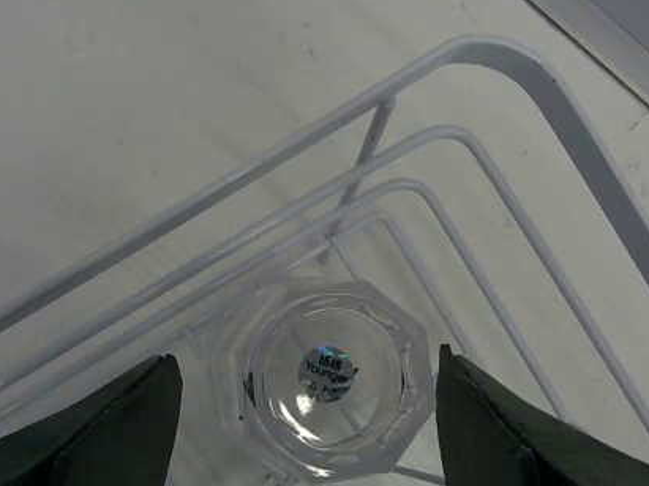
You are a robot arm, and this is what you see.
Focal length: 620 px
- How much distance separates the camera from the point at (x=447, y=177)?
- I'd estimate 25.3 cm.
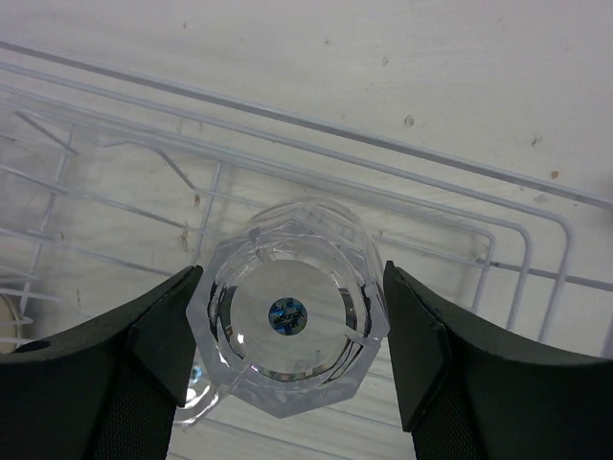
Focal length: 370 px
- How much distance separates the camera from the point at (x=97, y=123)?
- I'd estimate 27.5 cm.
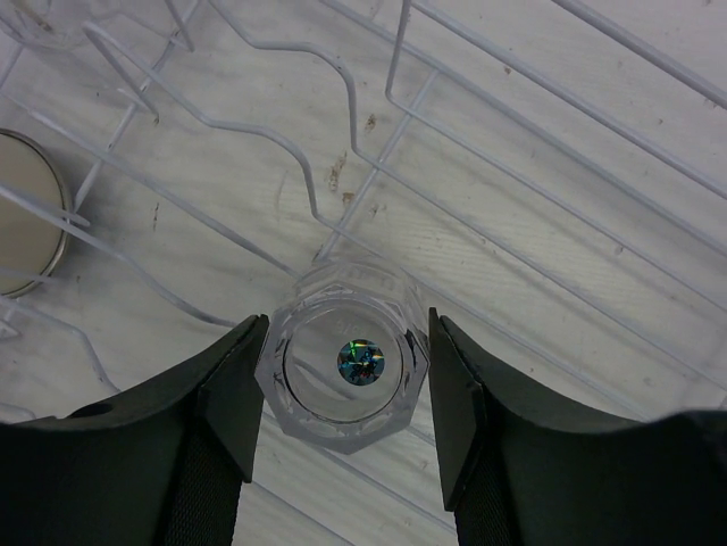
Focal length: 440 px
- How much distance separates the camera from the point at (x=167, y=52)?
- I'd estimate 21.7 cm.
